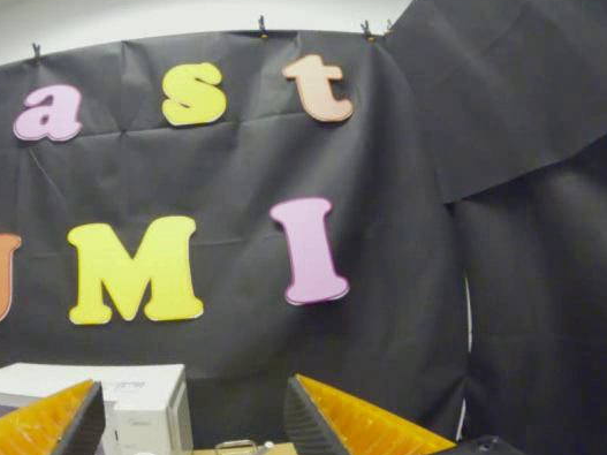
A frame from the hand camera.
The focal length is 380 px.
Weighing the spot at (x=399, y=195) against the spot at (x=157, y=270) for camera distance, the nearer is the spot at (x=157, y=270).
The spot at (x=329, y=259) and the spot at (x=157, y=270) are 43.1 cm apart.
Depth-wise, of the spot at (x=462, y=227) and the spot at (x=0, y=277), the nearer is the spot at (x=0, y=277).
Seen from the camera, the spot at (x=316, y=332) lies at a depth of 89.3 cm.
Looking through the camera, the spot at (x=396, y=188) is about 104.0 cm away.
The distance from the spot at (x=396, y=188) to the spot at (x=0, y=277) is 111.9 cm.
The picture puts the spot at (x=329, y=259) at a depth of 93.9 cm.
